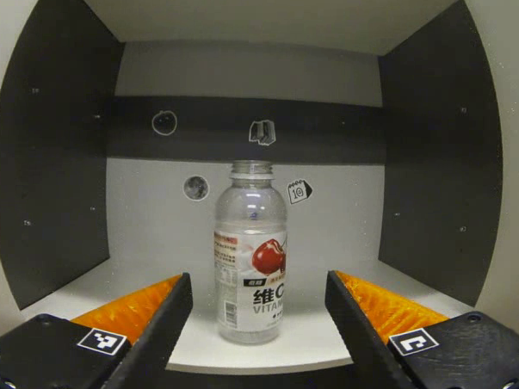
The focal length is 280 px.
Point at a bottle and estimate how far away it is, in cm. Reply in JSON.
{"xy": [250, 254], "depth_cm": 18.7}
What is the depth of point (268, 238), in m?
0.193
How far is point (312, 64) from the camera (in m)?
0.431
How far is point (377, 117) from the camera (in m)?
0.443
